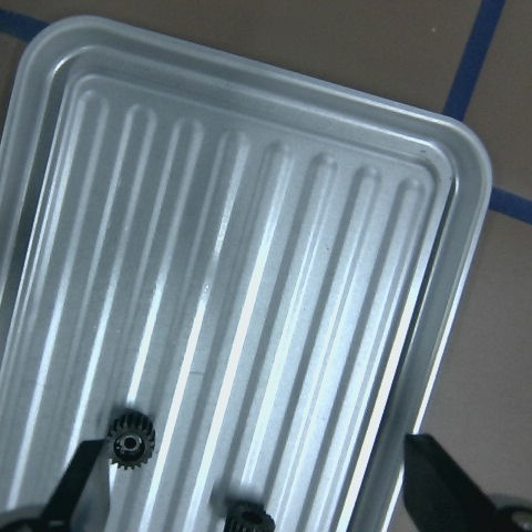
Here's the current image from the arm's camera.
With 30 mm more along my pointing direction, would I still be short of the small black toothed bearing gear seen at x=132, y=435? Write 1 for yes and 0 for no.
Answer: 1
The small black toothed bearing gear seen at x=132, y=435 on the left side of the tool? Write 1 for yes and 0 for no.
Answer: 1
